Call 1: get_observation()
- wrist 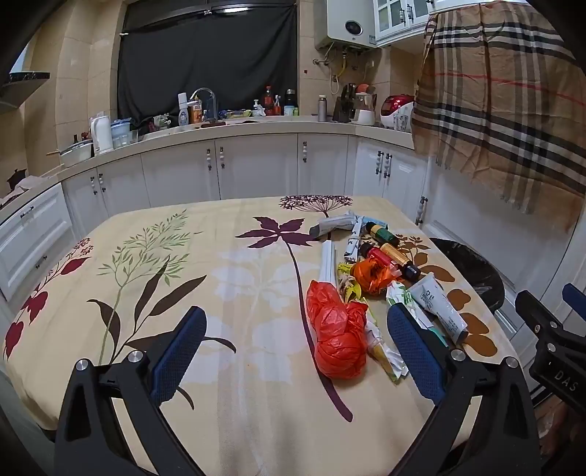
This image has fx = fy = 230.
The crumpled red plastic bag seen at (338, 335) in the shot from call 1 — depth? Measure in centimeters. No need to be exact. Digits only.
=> 16
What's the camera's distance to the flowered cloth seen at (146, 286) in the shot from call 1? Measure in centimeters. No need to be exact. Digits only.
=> 25
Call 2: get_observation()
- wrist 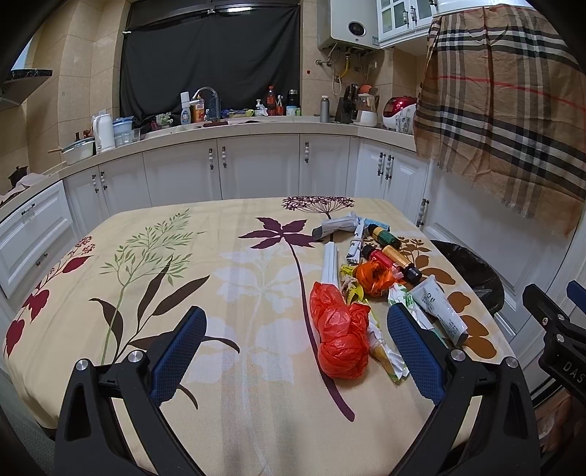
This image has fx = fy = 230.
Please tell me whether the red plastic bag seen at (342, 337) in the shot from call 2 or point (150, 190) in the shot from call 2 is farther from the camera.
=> point (150, 190) in the shot from call 2
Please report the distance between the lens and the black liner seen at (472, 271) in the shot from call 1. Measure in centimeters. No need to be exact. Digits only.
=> 45
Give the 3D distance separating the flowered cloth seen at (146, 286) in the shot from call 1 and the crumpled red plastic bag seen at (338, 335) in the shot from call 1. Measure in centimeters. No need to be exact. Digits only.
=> 25
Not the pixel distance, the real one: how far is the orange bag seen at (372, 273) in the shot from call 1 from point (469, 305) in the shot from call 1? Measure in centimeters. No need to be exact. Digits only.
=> 15
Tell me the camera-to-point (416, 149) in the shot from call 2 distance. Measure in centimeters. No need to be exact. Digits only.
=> 61
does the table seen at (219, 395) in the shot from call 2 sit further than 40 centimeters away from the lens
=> no
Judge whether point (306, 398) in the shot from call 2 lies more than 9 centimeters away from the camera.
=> yes
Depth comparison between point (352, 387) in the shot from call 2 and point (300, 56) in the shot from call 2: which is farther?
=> point (300, 56) in the shot from call 2
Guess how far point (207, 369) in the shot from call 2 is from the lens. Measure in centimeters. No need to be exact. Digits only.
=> 17
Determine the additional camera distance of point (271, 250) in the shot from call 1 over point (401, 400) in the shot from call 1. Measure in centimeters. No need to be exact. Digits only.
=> 19
